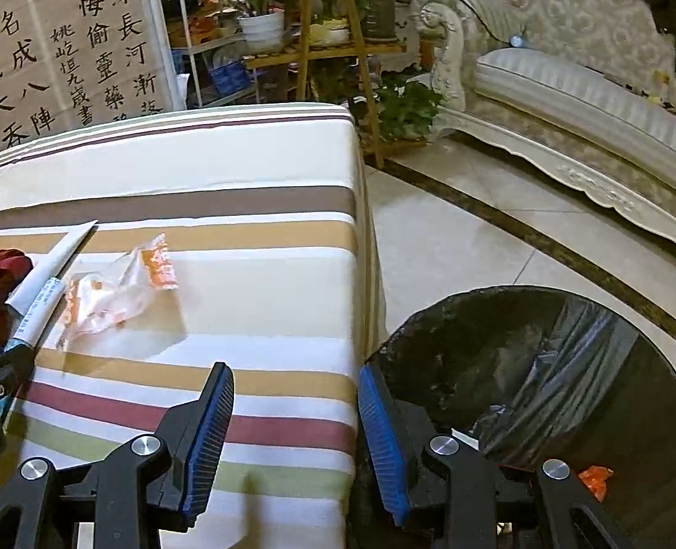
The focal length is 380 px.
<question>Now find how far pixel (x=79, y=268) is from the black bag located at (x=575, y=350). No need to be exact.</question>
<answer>approximately 36 cm</answer>
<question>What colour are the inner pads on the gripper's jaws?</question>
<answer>The inner pads on the gripper's jaws are blue.</answer>
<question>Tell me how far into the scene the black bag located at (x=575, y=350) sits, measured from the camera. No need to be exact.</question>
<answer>approximately 26 cm</answer>
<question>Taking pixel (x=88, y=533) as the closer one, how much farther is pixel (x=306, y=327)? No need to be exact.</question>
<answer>approximately 7 cm</answer>
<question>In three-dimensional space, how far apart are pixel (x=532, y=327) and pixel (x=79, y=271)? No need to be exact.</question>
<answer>approximately 34 cm</answer>
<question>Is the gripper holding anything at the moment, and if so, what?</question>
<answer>Nothing, its jaws are empty.</answer>
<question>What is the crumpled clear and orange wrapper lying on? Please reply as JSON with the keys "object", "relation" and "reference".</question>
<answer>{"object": "crumpled clear and orange wrapper", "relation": "on", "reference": "striped tablecloth"}</answer>
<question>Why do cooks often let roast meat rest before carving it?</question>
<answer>Resting helps the meat keep more of its juices when it is cut.</answer>
